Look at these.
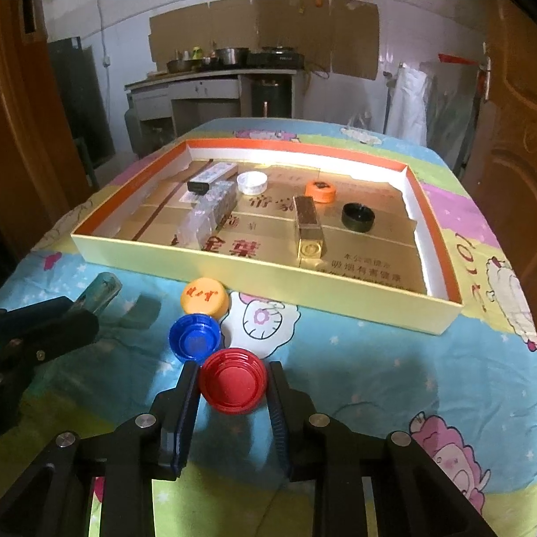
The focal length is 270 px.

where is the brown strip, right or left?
left
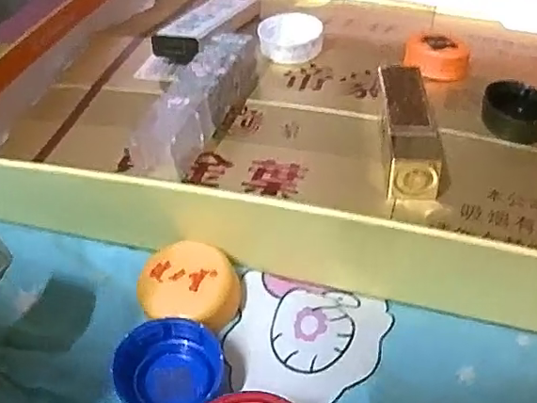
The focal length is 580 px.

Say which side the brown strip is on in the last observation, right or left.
left
